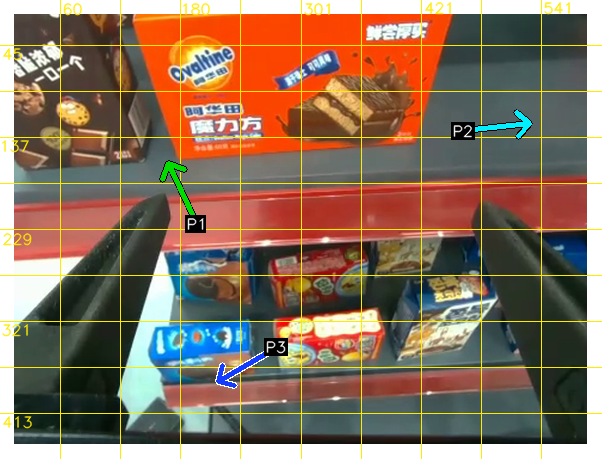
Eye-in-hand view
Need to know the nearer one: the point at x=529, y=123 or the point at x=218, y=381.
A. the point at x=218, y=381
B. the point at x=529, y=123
B.
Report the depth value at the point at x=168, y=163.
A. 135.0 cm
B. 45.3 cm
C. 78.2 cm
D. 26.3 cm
D.
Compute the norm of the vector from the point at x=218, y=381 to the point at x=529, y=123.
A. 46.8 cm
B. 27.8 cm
A.
